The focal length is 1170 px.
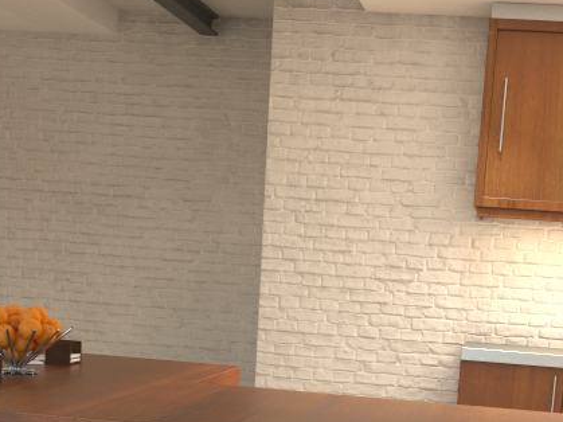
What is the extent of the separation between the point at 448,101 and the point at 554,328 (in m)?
1.50

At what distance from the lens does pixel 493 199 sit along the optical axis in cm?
682

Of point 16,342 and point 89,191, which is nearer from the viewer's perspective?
point 16,342

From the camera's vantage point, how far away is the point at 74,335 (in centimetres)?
940

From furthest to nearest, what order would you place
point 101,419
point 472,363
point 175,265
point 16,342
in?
point 175,265 > point 472,363 > point 16,342 > point 101,419

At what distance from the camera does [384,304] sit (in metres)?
7.37

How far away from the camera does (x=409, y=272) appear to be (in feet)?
24.1

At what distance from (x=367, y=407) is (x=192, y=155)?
5.83 m

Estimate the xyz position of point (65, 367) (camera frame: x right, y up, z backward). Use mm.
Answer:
(-771, -552, -4227)

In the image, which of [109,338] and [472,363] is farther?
[109,338]

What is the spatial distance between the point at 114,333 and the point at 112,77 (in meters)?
1.91

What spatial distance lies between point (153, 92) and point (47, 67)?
0.84 metres

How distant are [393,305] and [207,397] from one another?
12.6 ft

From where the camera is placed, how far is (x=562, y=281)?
282 inches

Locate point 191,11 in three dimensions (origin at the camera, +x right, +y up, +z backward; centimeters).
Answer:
(-61, 132, -875)

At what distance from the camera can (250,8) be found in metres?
8.92

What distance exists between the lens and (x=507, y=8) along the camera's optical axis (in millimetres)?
6888

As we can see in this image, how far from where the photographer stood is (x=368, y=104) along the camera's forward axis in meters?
7.45

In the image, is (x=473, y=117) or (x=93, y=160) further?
(x=93, y=160)

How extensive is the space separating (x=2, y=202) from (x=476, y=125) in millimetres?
4041

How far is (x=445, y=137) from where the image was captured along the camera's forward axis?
7.35 m

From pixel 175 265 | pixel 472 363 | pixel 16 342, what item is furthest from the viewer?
pixel 175 265

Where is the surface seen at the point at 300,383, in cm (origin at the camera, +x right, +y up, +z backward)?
(11, -108, -746)
